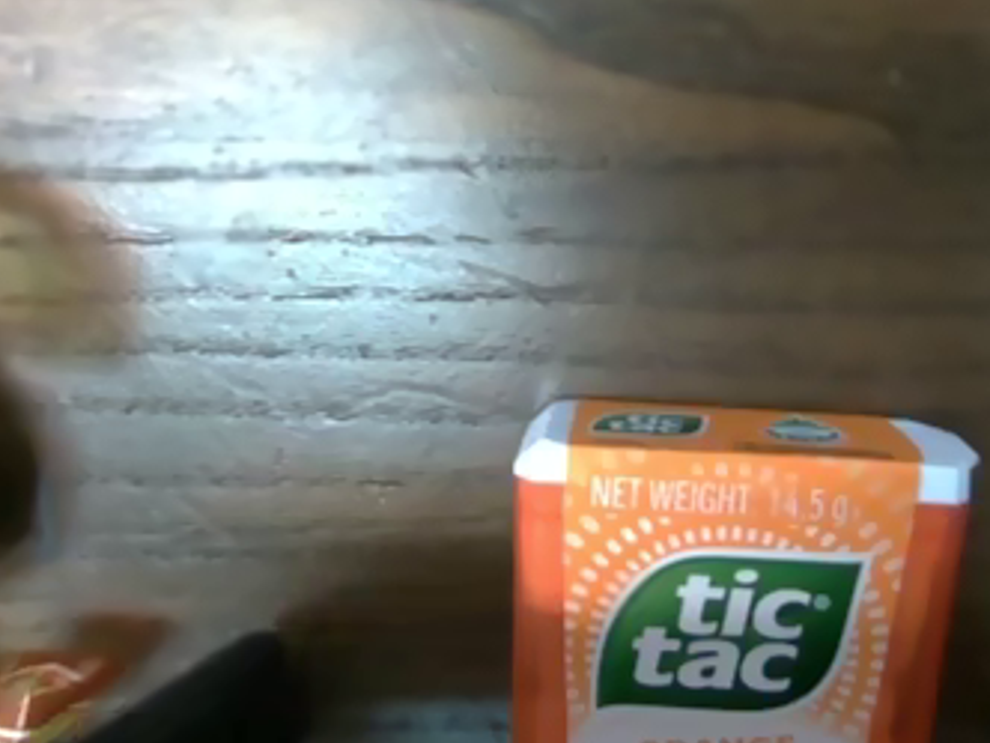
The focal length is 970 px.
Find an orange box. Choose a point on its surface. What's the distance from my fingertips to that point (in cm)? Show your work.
Where the fingertips would meet: pixel (631, 703), depth: about 9.6 cm
Orange box: pixel (741, 535), depth: about 7.9 cm
Forward = object depth - fingertip depth = 7.9 - 9.6 = -1.7 cm
Right of the fingertips: about 0.9 cm
Down from the fingertips: about -2.0 cm
Straight-line distance = sqrt(forward^2 + right^2 + down^2) = sqrt((-1.7)^2 + 0.9^2 + (-2.0)^2) = 2.8 cm
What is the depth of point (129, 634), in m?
0.095
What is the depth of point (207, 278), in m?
0.088
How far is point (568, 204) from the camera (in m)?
0.087
